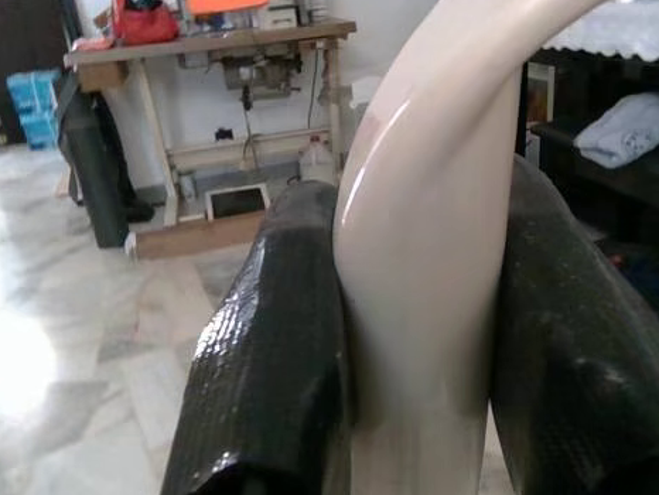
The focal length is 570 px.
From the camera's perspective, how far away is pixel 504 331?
67 millimetres

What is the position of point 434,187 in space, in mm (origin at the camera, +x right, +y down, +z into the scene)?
(11, -6, 58)

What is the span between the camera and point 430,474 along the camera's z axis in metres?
0.083

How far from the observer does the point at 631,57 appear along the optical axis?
3.805ft

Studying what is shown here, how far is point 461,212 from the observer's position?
0.060 m

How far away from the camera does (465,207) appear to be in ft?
0.197

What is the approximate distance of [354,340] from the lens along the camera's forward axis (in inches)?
2.77

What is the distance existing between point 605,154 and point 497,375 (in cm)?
125.8

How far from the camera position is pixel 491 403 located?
0.077 m

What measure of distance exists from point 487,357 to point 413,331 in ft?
0.037

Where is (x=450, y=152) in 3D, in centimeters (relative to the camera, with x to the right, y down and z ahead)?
(1.2, -1.0, 5.7)

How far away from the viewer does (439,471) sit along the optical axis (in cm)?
8.3

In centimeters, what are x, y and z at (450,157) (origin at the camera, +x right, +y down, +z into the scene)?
(1.2, -0.9, 5.7)

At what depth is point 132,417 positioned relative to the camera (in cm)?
123.6
